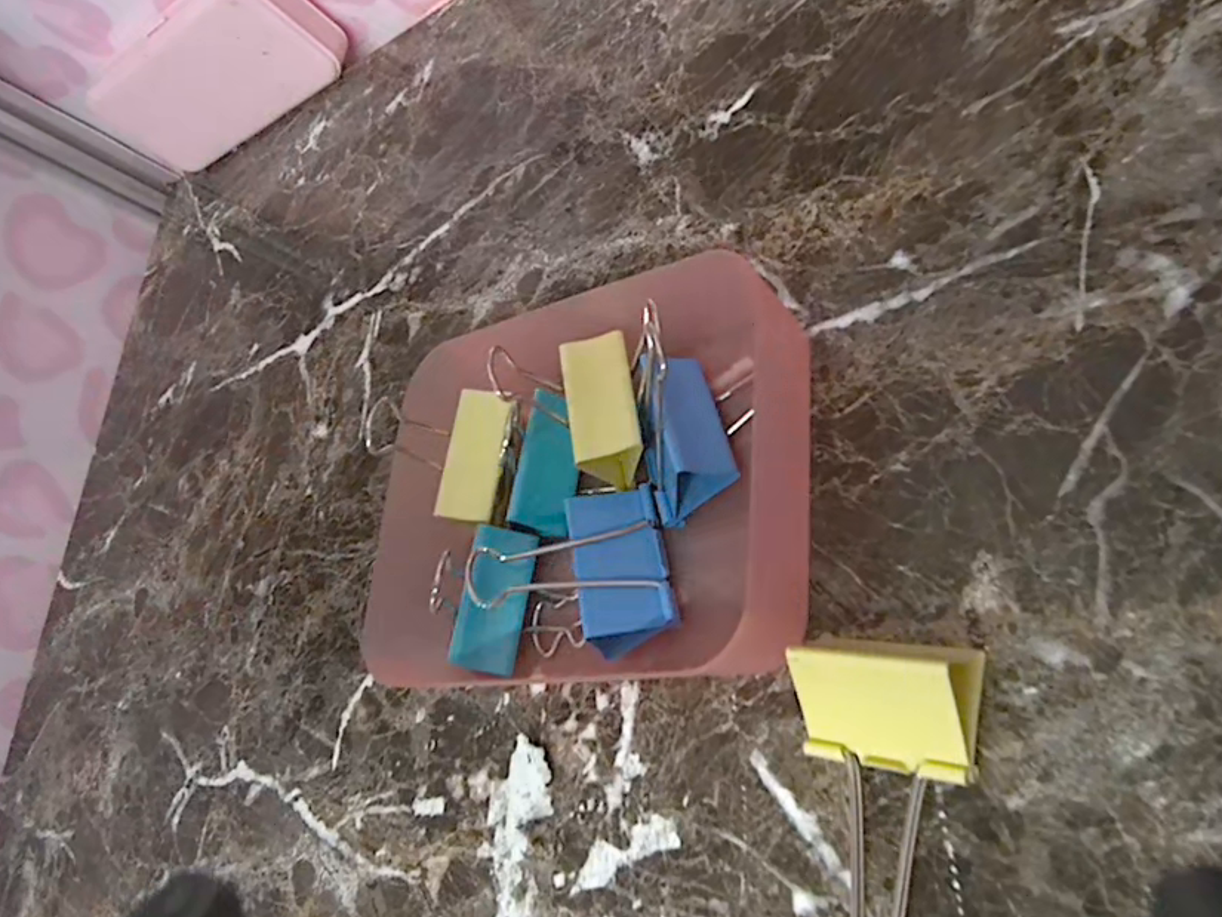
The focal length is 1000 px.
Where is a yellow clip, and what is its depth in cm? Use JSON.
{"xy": [599, 371], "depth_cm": 37.3}
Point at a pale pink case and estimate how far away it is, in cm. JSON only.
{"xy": [243, 49], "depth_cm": 65.9}
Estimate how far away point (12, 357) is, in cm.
73.2
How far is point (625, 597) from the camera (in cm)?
34.4
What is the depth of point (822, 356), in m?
0.350
